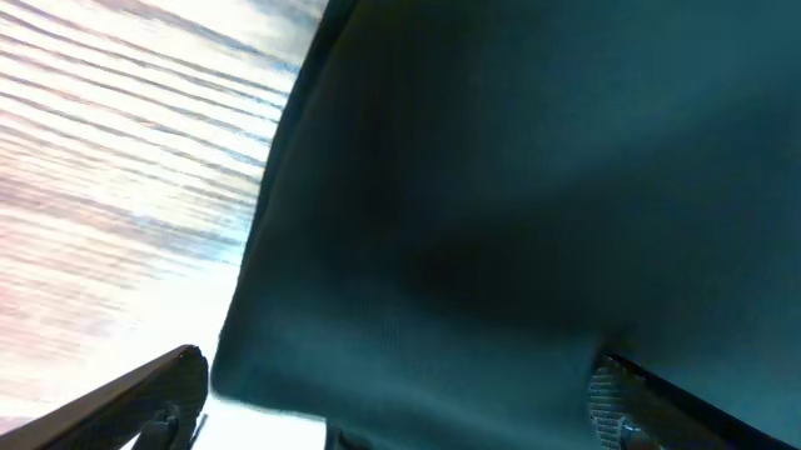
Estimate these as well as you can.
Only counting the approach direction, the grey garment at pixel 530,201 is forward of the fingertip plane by 0.04 metres.
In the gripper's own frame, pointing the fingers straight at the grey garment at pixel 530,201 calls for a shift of 0.04 metres right and 0.03 metres up.
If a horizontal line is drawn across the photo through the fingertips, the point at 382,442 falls below it.
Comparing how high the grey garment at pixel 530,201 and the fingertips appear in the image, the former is higher.
